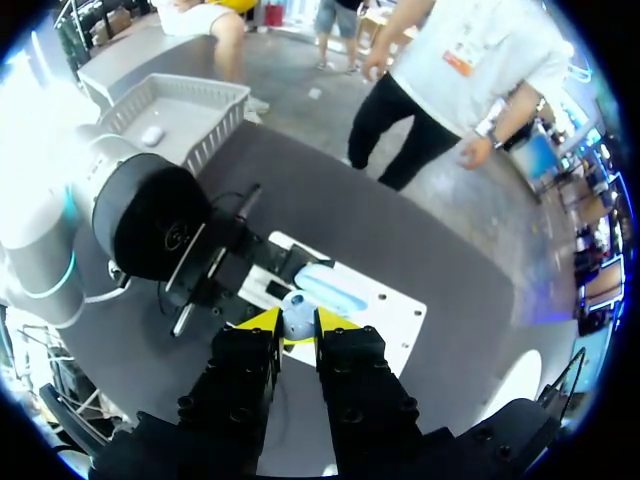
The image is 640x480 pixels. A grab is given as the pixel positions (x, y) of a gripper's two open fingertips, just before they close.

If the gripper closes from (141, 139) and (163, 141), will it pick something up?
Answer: Yes

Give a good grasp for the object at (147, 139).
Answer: [[141, 148], [167, 127]]

